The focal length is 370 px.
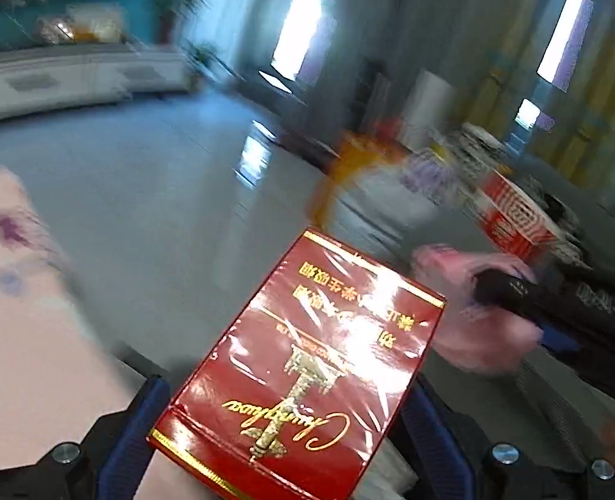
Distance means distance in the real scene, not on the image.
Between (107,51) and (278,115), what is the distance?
126.5 centimetres

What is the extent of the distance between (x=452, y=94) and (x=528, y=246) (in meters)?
1.10

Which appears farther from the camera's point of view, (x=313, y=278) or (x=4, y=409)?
(x=4, y=409)

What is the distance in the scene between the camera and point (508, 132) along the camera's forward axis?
5.018 feet

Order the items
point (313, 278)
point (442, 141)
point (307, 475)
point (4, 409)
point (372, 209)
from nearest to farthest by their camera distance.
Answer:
point (307, 475) → point (313, 278) → point (4, 409) → point (372, 209) → point (442, 141)

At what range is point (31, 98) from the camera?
128.8 centimetres

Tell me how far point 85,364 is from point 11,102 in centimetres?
171.0

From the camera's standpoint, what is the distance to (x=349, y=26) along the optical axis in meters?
1.84

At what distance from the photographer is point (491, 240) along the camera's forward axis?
29.90 inches

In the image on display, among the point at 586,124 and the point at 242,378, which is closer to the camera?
the point at 242,378

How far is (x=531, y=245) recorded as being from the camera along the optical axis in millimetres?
675

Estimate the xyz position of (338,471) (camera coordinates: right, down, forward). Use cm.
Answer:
(0.8, 5.0, 7.4)

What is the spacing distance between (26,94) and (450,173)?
70.62 inches

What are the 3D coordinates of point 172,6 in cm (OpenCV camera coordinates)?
(-76.4, -147.0, 177.0)

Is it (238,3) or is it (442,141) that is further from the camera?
(238,3)

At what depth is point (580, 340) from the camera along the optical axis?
15.0 centimetres

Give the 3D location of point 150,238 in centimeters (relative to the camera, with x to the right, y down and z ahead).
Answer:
(-45.4, -3.9, 102.2)

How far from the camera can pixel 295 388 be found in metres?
0.09

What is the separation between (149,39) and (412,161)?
179.1 centimetres

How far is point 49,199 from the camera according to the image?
1.00 m

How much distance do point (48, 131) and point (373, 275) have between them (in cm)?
185.1

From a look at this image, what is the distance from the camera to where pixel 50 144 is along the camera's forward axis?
1.29 meters

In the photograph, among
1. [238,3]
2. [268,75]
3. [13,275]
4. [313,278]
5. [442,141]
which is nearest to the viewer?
[313,278]
